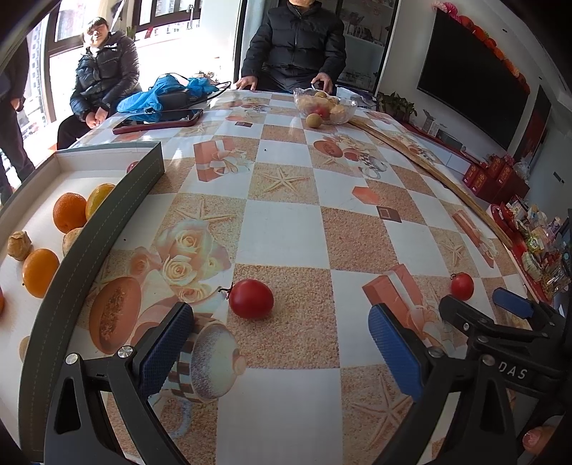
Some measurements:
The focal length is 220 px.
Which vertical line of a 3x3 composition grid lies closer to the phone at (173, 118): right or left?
left
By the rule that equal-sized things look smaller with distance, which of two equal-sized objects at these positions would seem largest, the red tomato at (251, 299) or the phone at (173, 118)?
the red tomato
